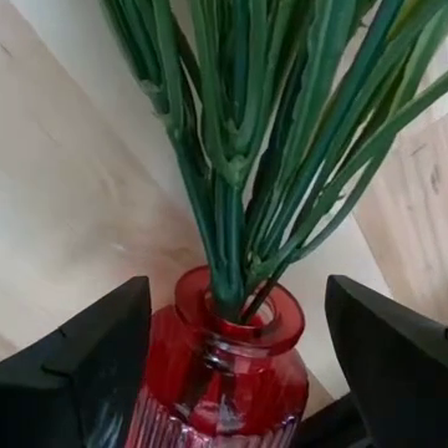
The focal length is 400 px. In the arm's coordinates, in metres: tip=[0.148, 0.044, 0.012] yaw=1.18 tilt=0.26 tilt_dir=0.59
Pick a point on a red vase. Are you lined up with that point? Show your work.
Red vase: pixel (219, 361)
Going straight down, the gripper lands at: (241, 293)
Gap right in the image: about -0.009 m
Gap up in the image: about -0.011 m
Image right, in the arm's axes = (cos(yaw), sin(yaw)) = (cos(1.18), sin(1.18)) = (0.381, 0.925)
Image up, in the arm's axes = (-sin(yaw), cos(yaw)) = (-0.925, 0.381)
Move = gap right * image right + gap up * image up = -0.009 * (0.381, 0.925) + (-0.011) * (-0.925, 0.381) = (0.007, -0.013) m
Target = tip + move = (0.148, 0.044) + (0.007, -0.013) = (0.155, 0.031) m
Distance to move = sqrt(0.007^2 + (-0.013)^2) = 0.015 m
Lined up (within 0.02 m)? 0.015 < 0.02, so yes
